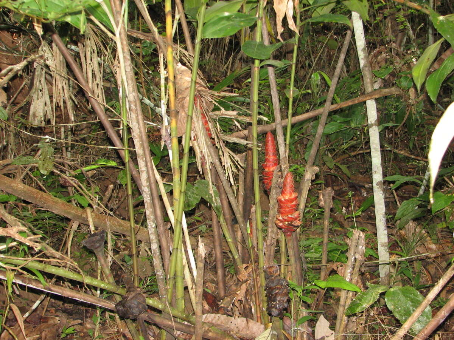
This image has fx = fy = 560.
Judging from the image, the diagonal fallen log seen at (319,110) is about 0.54 m long.
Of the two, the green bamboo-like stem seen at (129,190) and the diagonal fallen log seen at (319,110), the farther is the diagonal fallen log.
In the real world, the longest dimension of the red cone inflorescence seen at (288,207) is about 0.16 m.
